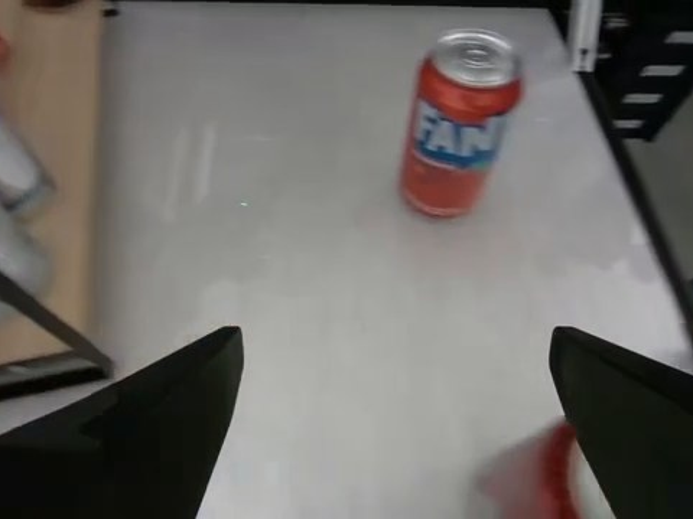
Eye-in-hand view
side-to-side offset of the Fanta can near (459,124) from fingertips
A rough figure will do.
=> right by 5cm
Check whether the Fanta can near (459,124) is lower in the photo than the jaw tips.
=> no
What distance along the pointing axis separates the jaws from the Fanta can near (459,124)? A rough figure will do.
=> 19cm
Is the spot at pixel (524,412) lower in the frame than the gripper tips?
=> yes
